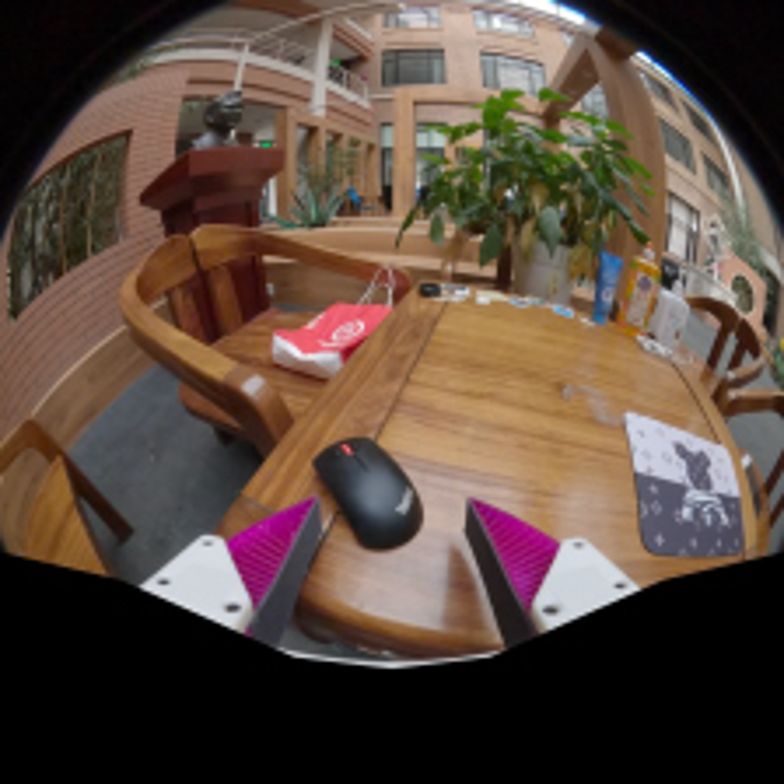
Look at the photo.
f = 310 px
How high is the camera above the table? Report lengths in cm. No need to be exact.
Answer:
Approx. 20 centimeters.
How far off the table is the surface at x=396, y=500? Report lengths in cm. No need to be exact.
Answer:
Approx. 2 centimeters.
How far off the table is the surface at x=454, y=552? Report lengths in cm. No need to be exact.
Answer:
Approx. 0 centimeters.
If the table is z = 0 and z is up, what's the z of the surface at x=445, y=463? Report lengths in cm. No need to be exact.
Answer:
Approx. 0 centimeters.
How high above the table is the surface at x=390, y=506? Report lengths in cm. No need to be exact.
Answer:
Approx. 2 centimeters.
